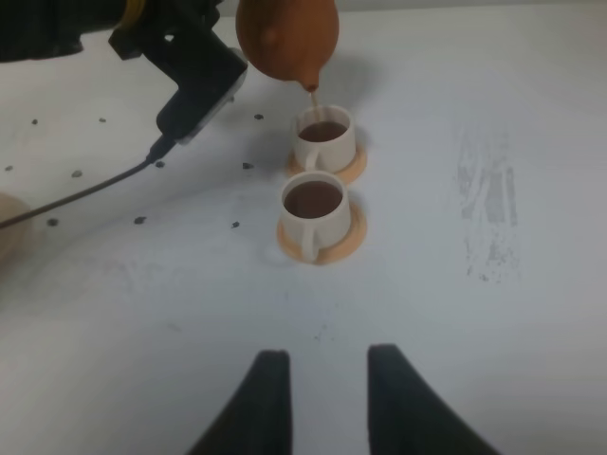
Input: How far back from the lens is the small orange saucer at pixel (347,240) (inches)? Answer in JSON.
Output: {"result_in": 17.5}
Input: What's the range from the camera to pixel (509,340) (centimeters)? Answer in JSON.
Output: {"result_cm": 38.7}
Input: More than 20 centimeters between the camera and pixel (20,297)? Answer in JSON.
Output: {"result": true}
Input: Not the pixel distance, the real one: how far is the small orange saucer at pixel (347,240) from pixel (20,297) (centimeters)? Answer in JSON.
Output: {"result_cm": 26.5}
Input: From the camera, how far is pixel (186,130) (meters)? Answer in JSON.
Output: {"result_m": 0.351}
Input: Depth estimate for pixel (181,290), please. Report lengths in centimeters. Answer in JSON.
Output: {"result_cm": 44.7}
